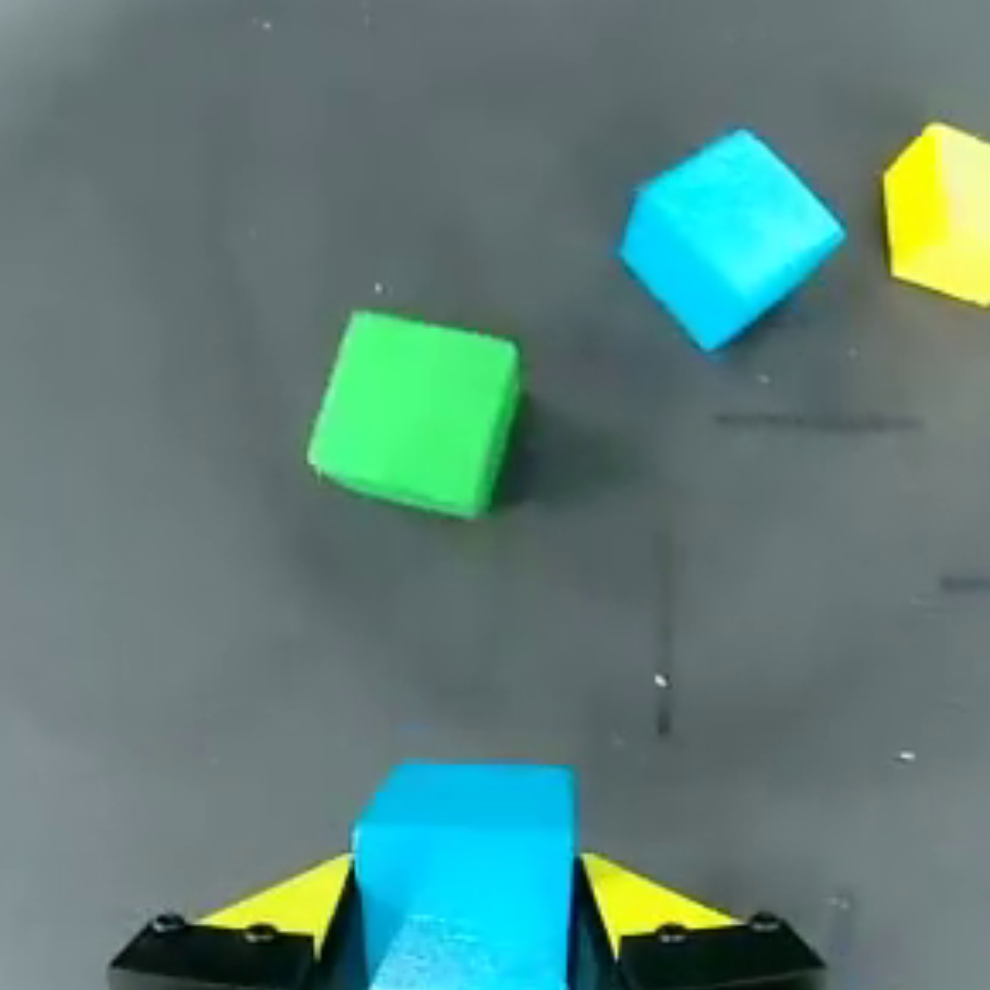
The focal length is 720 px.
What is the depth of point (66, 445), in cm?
15.2
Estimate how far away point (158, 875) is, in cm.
15.4
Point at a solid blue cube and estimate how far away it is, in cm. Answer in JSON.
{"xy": [725, 237], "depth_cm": 11.5}
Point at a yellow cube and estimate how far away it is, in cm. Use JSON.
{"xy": [967, 237], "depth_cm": 11.4}
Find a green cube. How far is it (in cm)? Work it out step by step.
Location: (421, 397)
Opposite edges: (330, 391), (505, 435)
Size in pixels = sqrt((505 - 330)^2 + (435 - 391)^2) = 180 px
Real size ≈ 3.1 cm
Depth = focal length * real size / size in pixels = 720 * 3.1 / 180 = 12.4 cm
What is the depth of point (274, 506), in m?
0.149
